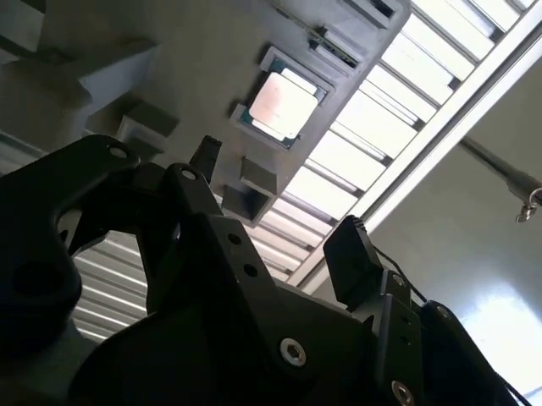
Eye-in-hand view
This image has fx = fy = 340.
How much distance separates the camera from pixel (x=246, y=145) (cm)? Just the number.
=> 28.2
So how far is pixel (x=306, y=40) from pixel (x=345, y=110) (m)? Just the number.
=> 0.064
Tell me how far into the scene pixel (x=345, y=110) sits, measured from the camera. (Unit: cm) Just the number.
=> 27.5
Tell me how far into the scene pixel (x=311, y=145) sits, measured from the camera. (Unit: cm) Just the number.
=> 28.4
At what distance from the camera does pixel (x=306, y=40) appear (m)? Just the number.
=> 0.240
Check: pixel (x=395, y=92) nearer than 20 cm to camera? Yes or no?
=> No.
